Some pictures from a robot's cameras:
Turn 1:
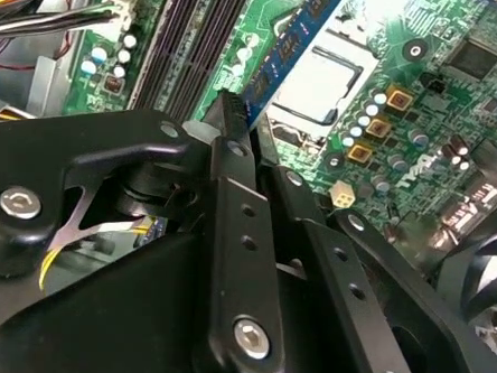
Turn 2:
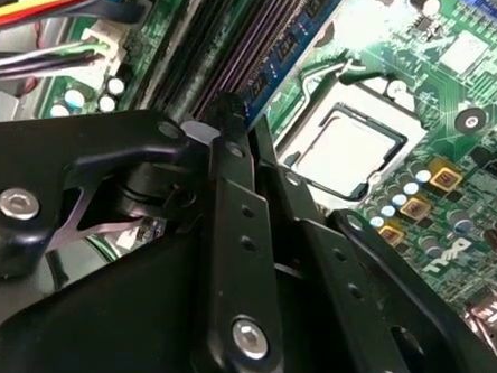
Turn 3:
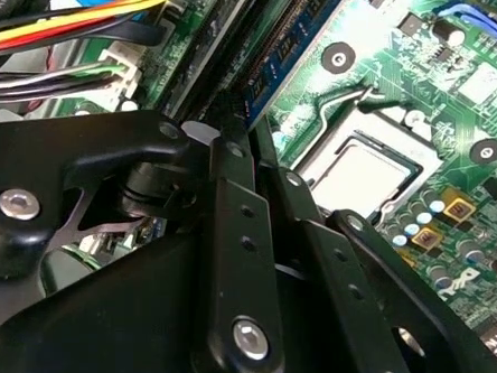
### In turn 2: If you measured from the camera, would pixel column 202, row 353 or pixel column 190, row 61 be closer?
Pixel column 202, row 353.

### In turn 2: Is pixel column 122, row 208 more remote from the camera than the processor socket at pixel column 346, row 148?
No.

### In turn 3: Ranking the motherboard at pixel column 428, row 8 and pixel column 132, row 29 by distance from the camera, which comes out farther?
The motherboard at pixel column 428, row 8.

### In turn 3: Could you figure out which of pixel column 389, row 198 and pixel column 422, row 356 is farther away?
Pixel column 389, row 198.

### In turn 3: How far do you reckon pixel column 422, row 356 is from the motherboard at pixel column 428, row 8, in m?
0.111 meters.

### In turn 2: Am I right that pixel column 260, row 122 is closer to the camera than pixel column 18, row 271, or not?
No.

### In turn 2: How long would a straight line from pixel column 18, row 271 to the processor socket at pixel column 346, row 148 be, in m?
0.143 meters.

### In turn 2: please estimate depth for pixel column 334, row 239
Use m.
0.104 meters.

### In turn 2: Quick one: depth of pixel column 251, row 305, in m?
0.073 meters.

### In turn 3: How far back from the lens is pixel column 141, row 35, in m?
0.117 meters.

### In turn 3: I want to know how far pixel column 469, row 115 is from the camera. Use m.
0.177 meters.

